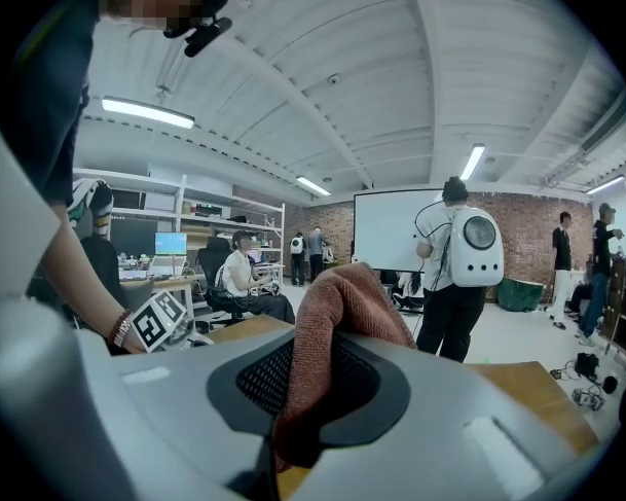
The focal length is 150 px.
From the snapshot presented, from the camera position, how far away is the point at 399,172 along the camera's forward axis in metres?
3.03

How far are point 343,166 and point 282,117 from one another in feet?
5.72

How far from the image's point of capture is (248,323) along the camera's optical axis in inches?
20.61

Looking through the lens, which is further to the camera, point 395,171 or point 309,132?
point 395,171

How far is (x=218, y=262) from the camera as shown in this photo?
5.220 feet

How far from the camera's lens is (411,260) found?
4.733 ft

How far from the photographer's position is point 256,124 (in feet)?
6.59

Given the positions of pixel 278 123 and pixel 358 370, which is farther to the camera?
pixel 278 123

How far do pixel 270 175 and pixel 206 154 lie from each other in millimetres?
1601

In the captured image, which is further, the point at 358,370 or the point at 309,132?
the point at 309,132

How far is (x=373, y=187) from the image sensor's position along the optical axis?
3941mm

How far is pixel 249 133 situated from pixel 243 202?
122.1 cm

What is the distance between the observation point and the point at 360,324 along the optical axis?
9.7cm

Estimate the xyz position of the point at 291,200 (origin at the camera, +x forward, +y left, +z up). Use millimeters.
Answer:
(4416, 632, 1482)

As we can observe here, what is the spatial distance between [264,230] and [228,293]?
79.36 inches

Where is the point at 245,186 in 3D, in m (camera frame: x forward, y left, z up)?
(3.557, 1.696, 1.601)

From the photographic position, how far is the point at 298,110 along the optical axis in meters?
1.66

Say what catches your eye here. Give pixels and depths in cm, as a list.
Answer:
- rust-brown cloth (335, 311): 9.6 cm
